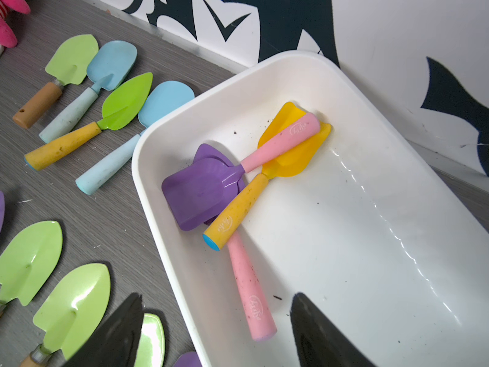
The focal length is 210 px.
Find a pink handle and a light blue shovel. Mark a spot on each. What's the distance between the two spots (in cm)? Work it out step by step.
Pink handle: pixel (305, 127), depth ≈ 23.4 cm
Light blue shovel: pixel (109, 66), depth ≈ 34.4 cm
Offset in the image plane ≈ 30.8 cm
Depth offset = 34.4 - 23.4 = 11.0 cm
Distance = √(offset in the image plane² + depth offset²) = √(30.8² + 11.0²) = 32.7 cm
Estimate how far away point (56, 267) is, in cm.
27.2
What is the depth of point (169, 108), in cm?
30.7
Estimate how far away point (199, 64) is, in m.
0.339
